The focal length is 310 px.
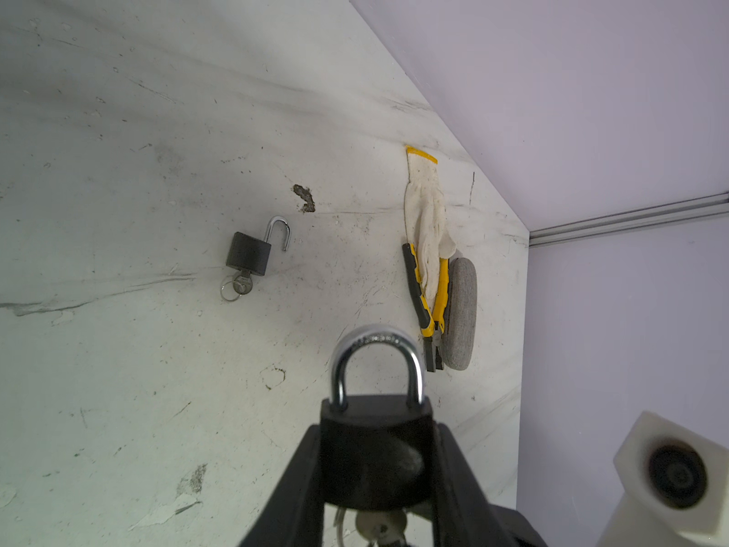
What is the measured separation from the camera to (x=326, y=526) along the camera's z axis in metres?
0.268

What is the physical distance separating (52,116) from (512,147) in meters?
0.614

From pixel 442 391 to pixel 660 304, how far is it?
48.5cm

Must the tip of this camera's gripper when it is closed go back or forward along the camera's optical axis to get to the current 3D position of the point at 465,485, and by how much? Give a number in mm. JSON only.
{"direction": "back", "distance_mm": 27}

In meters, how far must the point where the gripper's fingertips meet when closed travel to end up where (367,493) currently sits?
0.015

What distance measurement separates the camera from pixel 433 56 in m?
0.456

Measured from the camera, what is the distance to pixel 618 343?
59.7 cm

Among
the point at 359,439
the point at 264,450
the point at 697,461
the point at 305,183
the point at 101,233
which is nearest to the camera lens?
the point at 359,439

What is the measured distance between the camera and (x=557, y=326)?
0.689m

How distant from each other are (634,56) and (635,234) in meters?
0.384

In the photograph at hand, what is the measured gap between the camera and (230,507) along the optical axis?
0.255m

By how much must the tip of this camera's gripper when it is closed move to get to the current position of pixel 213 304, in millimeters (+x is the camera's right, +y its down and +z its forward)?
(-128, -26, 167)

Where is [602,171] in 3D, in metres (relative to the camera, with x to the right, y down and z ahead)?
(0.456, -0.182, 0.563)

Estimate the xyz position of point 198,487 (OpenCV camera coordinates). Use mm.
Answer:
(-125, 152, 242)

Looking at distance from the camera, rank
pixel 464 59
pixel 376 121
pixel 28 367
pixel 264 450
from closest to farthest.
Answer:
1. pixel 28 367
2. pixel 264 450
3. pixel 376 121
4. pixel 464 59

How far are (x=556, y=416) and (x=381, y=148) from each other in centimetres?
62.5

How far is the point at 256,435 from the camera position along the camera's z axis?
27.4cm

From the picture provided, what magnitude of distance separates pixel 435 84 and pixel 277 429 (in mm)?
510

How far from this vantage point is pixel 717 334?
1.647ft

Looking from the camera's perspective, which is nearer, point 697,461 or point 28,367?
point 697,461

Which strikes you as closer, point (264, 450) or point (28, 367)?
point (28, 367)

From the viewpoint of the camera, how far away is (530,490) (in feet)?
2.061

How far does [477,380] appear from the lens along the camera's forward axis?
20.49 inches

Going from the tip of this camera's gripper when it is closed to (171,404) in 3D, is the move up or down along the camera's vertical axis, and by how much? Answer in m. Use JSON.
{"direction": "down", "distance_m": 0.040}

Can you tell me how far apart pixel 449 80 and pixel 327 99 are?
9.38 inches

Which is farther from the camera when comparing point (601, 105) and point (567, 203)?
point (567, 203)

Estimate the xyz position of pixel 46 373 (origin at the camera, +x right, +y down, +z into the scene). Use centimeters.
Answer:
(-19.2, 5.7, 19.7)
